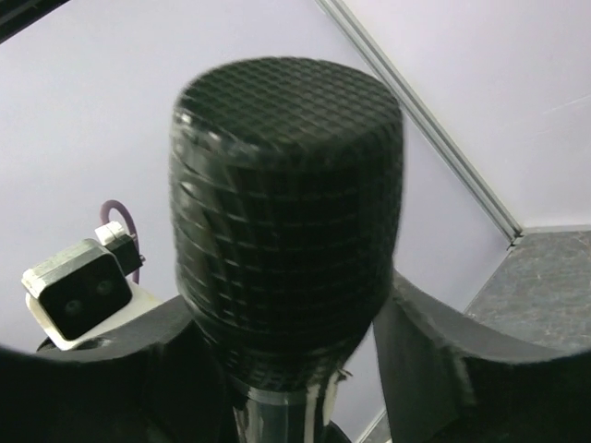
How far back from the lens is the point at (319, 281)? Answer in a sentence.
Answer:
The image puts the point at (319, 281) at a depth of 2.7 in.
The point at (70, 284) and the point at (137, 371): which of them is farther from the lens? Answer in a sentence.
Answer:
Ranking the point at (70, 284) and the point at (137, 371) by depth, the farther comes out as the point at (70, 284).
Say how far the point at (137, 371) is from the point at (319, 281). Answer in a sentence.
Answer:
Taking depth into account, the point at (137, 371) and the point at (319, 281) are 1.3 in apart.
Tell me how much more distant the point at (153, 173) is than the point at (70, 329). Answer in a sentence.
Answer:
Seen from the camera, the point at (153, 173) lies further off than the point at (70, 329) by about 19.0 in.
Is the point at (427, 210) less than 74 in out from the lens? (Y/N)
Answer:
Y.
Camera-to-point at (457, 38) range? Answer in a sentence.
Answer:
The estimated depth of the point at (457, 38) from the camera is 26.5 in.
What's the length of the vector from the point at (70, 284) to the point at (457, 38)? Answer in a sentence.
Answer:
The point at (457, 38) lies at a distance from the point at (70, 284) of about 27.6 in.
